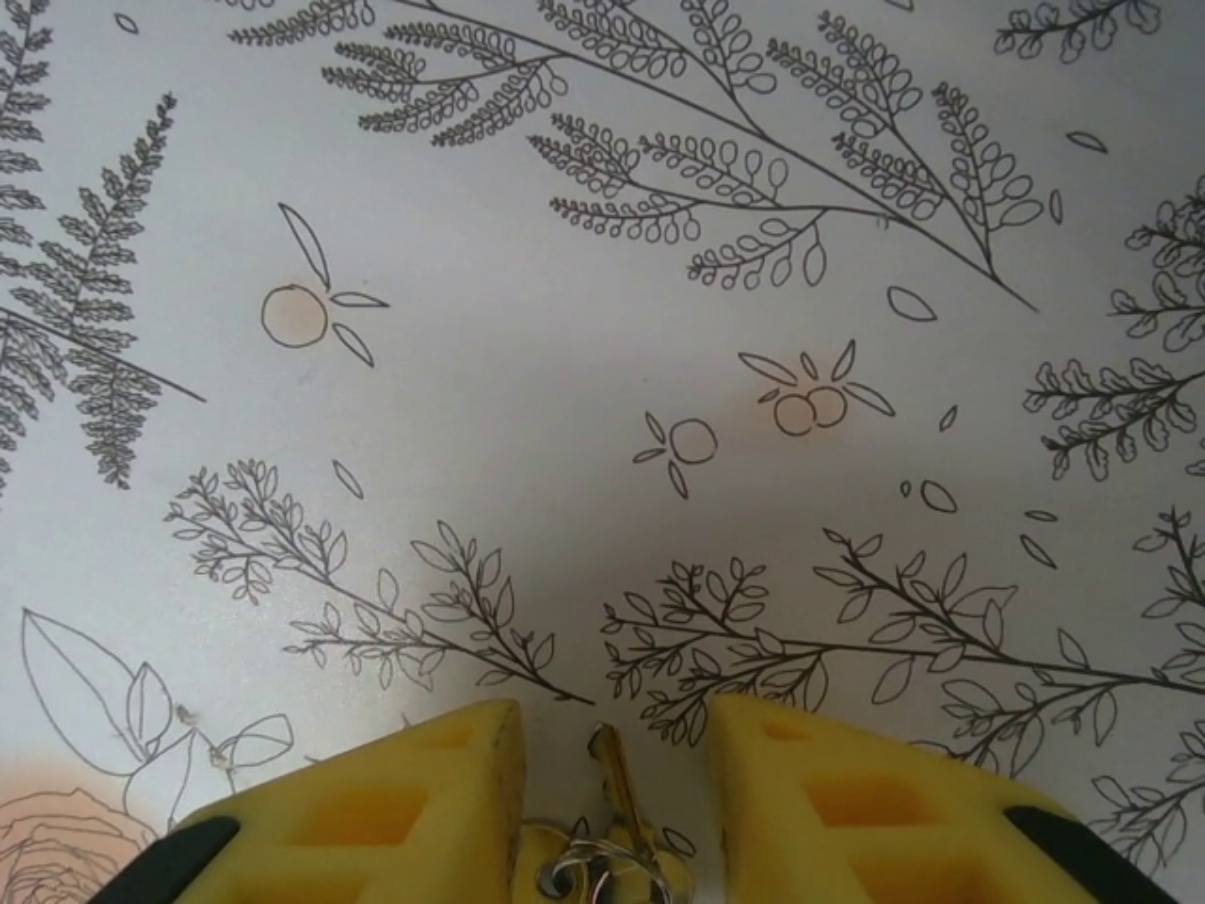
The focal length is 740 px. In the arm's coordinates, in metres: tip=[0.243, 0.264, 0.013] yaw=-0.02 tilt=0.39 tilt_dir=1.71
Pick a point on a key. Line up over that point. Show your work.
Key: at (610, 761)
Spot straight below the gripper: (617, 729)
Gap right in the picture ≈ -0.001 m
Gap up in the picture ≈ -0.004 m
Picture right, in the arm's axes = (cos(yaw), sin(yaw)) = (cos(-0.02), sin(-0.02)) = (1.000, -0.020)
Picture up, in the arm's axes = (-sin(yaw), cos(yaw)) = (0.020, 1.000)
Move = gap right × picture right + gap up × picture up = -0.001 × (1.000, -0.020) + (-0.004) × (0.020, 1.000) = (-0.001, -0.004) m
New position = tip + move = (0.243, 0.264) + (-0.001, -0.004) = (0.242, 0.260) m
Distance to move = √((-0.001)² + (-0.004)²) = 0.004 m
Lined up already (within 0.02 m)? 0.004 < 0.02, so yes
